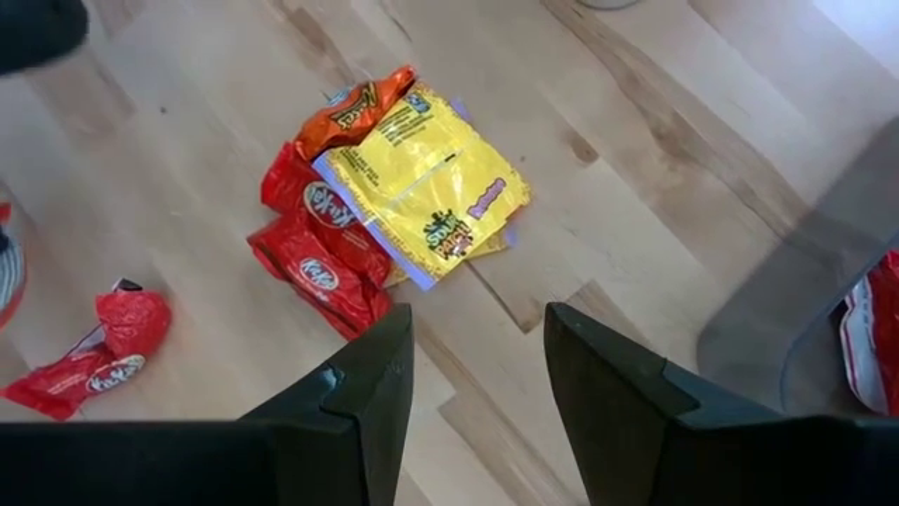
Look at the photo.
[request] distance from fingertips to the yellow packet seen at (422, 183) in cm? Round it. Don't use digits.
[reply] twelve centimetres
